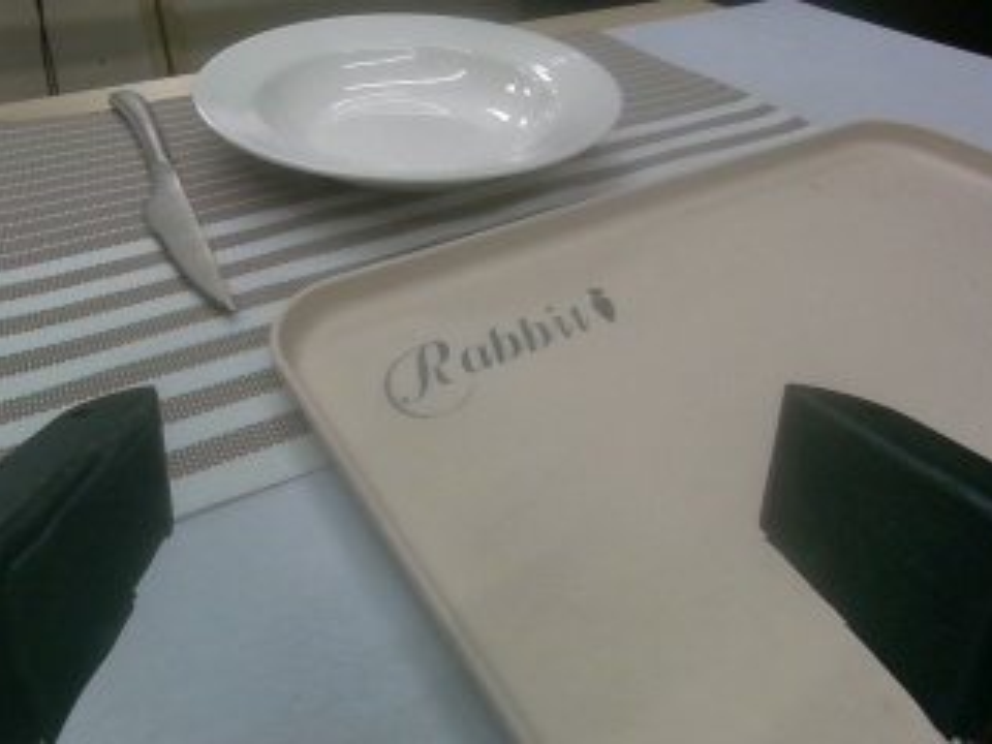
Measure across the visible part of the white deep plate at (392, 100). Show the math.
Real size ≈ 20.2 cm
Edge pixels: (196, 102), (621, 102)
Size in pixels = 621 - 196 = 425 px
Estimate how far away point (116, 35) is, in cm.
125.7
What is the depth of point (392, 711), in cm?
15.4
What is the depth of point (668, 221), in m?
0.303
